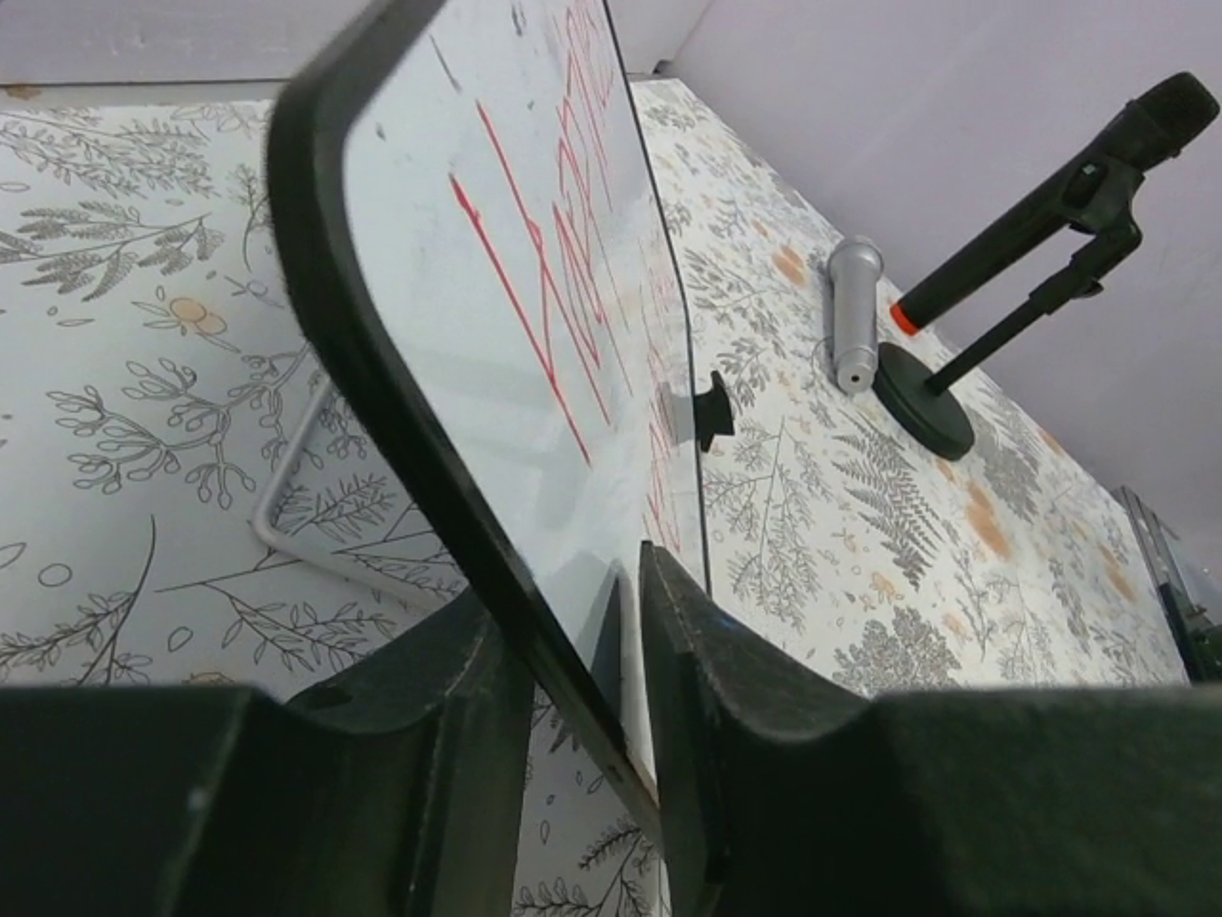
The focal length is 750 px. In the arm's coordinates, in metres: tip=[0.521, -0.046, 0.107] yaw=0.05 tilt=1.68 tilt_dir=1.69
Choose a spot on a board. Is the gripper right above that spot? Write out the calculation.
Board: pixel (478, 256)
Where the gripper would land: (589, 556)
Offset right in the picture: about -0.048 m
Offset up in the picture: about -0.004 m
Picture right, in the arm's axes = (cos(yaw), sin(yaw)) = (cos(0.05), sin(0.05)) = (0.999, 0.050)
Picture up, in the arm's axes = (-sin(yaw), cos(yaw)) = (-0.050, 0.999)
Move = offset right * picture right + offset up * picture up = -0.048 * (0.999, 0.050) + (-0.004) * (-0.050, 0.999) = (-0.048, -0.006) m
New position = tip + move = (0.521, -0.046) + (-0.048, -0.006) = (0.473, -0.052) m
Distance to move = sqrt((-0.048)^2 + (-0.006)^2) = 0.048 m
Lined up (within 0.02 m)? 0.048 >= 0.02, so no
